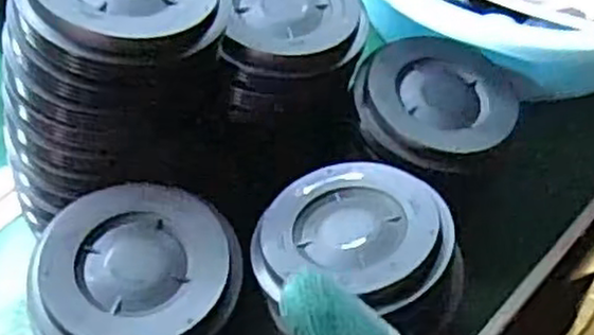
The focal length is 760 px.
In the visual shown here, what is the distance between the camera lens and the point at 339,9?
54.7 centimetres

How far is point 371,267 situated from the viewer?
44.1 cm

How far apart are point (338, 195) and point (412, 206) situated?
5.0 centimetres

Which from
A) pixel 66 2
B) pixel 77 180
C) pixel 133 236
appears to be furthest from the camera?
pixel 77 180

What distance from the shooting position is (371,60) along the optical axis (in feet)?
1.797

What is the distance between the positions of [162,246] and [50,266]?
0.213 feet

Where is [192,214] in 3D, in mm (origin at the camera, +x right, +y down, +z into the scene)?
(-65, 29, 479)

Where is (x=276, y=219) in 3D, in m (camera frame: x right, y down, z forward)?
(-0.012, 0.033, 0.477)

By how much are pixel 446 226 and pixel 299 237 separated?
0.090m

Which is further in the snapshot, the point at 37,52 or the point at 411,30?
the point at 411,30

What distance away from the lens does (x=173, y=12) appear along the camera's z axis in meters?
0.440

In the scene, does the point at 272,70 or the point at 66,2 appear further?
the point at 272,70

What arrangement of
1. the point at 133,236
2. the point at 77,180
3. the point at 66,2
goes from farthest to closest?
the point at 77,180 → the point at 133,236 → the point at 66,2

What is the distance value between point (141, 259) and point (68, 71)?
119 millimetres

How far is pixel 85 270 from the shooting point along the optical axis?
45.0 cm

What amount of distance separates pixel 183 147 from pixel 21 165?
10.9 centimetres

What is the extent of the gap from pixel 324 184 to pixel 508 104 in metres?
0.152

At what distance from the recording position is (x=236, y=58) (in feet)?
1.686

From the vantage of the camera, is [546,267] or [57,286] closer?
[57,286]

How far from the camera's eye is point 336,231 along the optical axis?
47.0 cm

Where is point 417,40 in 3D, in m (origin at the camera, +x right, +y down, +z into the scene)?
(0.089, -0.094, 0.559)

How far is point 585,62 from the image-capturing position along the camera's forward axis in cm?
53.6

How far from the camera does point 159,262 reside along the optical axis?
1.513 ft
